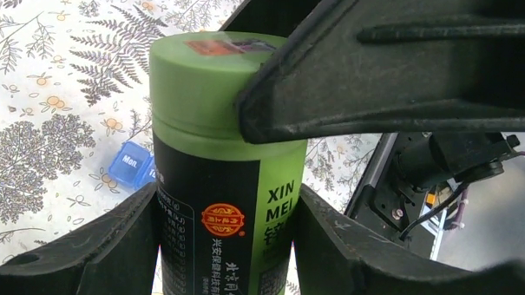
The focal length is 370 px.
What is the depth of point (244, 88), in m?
0.089
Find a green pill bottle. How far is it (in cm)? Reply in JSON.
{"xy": [228, 180], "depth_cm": 10.2}
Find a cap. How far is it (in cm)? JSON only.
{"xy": [206, 62], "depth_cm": 9.3}
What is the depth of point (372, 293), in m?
0.064
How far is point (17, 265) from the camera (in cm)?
6.7
